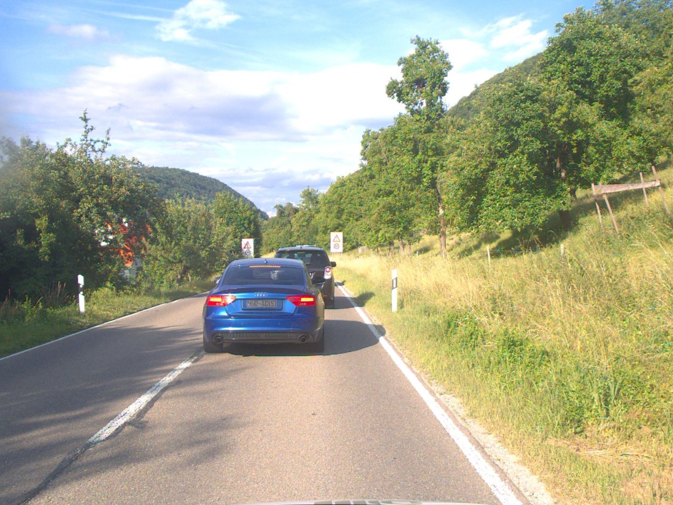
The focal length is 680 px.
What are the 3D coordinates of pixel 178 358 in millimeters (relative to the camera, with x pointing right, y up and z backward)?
(-2282, -1453, -9768)

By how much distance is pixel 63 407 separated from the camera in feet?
22.1

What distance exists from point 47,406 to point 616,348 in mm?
6004

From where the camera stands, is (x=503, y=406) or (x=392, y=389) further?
(x=392, y=389)

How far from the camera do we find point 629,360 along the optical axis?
25.0 ft

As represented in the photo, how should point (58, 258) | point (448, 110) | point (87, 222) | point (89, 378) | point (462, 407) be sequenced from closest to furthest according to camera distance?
1. point (462, 407)
2. point (89, 378)
3. point (58, 258)
4. point (87, 222)
5. point (448, 110)

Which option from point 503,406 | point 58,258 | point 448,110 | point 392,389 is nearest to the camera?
point 503,406

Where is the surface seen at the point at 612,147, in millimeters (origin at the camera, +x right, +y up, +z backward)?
(9975, 3631, -24576)

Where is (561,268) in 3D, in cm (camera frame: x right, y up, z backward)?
(446, -30, -1352)

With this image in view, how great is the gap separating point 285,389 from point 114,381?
2.14m

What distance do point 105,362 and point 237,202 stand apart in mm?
71192

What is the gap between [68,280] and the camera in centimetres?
2018

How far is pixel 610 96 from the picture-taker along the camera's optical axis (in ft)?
85.0

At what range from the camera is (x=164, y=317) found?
53.9 ft

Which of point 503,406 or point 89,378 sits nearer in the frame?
point 503,406

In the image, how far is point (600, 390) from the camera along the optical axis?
599 centimetres

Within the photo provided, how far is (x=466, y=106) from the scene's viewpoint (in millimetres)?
24659

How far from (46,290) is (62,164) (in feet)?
33.2

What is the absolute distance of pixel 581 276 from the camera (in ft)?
39.6

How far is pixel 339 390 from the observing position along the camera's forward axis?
298 inches

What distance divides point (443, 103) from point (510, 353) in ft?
81.7

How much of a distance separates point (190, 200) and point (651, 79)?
3868 cm

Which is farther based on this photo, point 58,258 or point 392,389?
point 58,258
